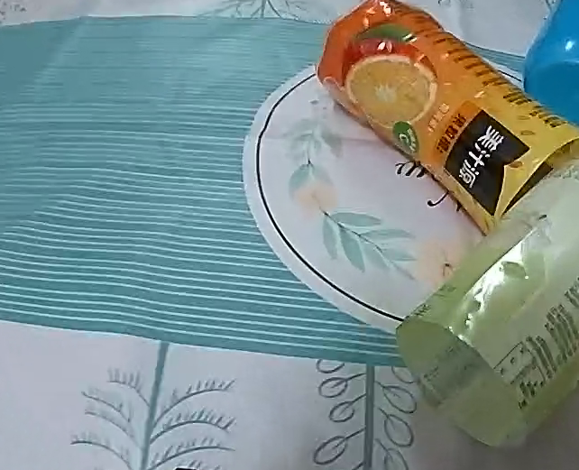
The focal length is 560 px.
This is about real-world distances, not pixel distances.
The distance from point (x=215, y=345) to point (x=474, y=30) is 270 millimeters.
Of point (x=210, y=360) and point (x=474, y=30), the camera is farther from point (x=474, y=30).
Seen from the camera, point (x=69, y=407) lies at a depth of 194 millimeters.
Point (x=155, y=184) sits 259 millimeters from the camera.
From the viewpoint of this photo, point (x=215, y=345) is 208 millimeters away.
In camera coordinates, point (x=180, y=92) has a depth of 297 millimeters.
